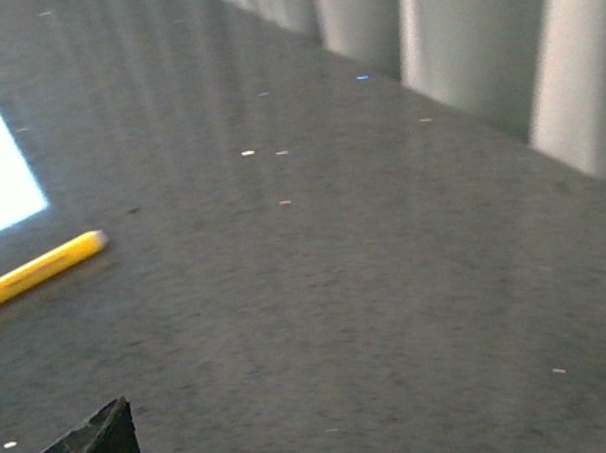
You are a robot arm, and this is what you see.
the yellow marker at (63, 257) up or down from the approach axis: down
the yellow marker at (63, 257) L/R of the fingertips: left
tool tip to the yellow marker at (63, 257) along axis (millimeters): 330
